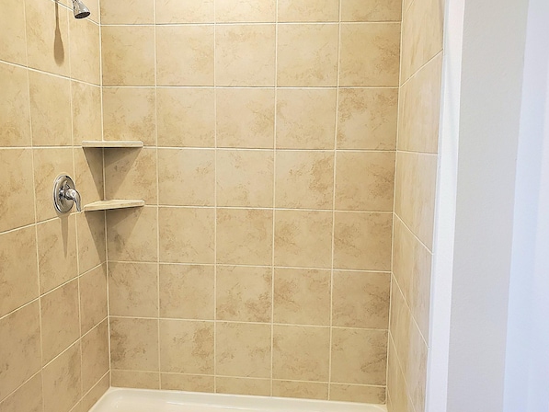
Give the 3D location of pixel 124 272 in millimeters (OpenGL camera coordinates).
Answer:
(-621, -276, -1878)

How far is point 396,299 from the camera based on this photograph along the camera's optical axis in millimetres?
1587

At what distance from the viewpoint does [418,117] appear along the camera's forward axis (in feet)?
4.04

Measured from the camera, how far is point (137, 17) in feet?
5.76

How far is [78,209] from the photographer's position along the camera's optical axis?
1.52 m

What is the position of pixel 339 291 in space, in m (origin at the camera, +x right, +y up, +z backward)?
(0.26, -0.34, -1.80)

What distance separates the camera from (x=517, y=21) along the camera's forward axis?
805 mm

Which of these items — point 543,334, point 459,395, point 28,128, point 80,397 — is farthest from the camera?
point 80,397

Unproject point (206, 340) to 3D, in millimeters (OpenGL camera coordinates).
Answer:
(-281, -557, -1874)

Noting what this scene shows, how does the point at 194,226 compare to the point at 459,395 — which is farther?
the point at 194,226

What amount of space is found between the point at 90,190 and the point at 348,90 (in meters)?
1.05

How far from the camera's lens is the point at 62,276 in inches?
61.0

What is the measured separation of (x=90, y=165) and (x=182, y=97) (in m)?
0.44

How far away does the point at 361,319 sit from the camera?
180 cm

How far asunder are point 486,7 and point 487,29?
39 mm

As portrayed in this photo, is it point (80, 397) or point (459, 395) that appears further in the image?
point (80, 397)

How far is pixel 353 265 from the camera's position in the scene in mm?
1781

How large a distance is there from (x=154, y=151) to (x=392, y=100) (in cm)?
95

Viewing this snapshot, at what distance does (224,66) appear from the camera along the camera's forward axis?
1.74 meters

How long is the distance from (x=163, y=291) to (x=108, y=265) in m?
0.25

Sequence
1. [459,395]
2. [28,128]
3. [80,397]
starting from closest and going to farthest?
1. [459,395]
2. [28,128]
3. [80,397]

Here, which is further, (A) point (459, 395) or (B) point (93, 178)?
(B) point (93, 178)

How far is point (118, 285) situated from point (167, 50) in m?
0.97
